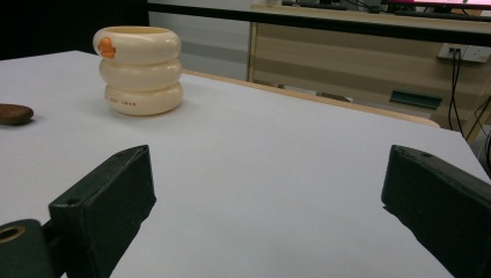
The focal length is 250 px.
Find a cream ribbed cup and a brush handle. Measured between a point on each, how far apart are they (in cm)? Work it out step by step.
Cream ribbed cup: at (139, 70), depth ~ 29.8 cm
Brush handle: at (14, 114), depth ~ 27.9 cm
Gap across the image ~ 14.3 cm
Depth gap = 29.8 - 27.9 = 1.9 cm
Straight-line distance = sqrt(gap across the image**2 + depth gap**2) = sqrt(14.3**2 + 1.9**2) = 14.4 cm
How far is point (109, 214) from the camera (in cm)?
6.6
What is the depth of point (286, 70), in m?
1.464
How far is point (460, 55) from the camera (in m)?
1.074
